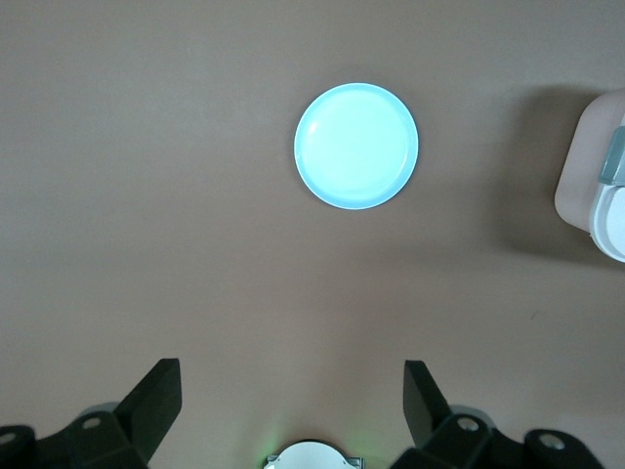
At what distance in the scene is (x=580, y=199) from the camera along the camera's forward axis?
1.636 ft

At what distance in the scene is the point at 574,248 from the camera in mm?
603

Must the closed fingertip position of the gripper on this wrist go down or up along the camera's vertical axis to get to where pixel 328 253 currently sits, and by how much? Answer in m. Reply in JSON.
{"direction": "up", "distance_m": 0.038}

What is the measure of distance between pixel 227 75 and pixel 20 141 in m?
0.363

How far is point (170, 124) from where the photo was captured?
597 millimetres

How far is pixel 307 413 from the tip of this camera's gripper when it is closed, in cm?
60.6

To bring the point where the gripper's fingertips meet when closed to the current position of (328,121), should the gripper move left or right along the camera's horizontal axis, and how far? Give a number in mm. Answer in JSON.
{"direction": "right", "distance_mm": 30}

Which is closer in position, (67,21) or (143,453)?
(143,453)

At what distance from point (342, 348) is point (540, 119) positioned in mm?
484

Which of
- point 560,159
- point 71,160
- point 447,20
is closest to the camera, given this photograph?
point 447,20

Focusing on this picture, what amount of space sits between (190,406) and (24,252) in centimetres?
41.0

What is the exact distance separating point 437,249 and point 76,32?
0.655 metres

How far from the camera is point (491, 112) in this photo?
0.563m

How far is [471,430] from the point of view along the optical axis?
0.102m

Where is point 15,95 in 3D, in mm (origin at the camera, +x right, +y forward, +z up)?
(-480, 600, 229)

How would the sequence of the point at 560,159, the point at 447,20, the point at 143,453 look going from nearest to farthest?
the point at 143,453
the point at 447,20
the point at 560,159

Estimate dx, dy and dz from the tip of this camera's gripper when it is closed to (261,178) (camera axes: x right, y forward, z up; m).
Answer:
(-0.077, 0.443, 0.159)

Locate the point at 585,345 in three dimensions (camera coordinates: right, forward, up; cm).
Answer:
(46.2, 64.1, -18.2)

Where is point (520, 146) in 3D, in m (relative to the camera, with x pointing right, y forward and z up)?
(0.312, 0.571, 0.141)

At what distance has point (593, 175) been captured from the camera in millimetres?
479

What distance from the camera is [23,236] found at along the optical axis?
2.158 ft

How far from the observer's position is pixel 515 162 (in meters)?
0.578

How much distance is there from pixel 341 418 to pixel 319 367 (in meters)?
0.114

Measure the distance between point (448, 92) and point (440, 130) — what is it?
5.5cm

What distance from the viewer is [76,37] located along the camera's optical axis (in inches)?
22.58

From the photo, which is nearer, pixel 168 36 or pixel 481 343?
pixel 168 36

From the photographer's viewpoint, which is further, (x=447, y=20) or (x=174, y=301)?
(x=174, y=301)
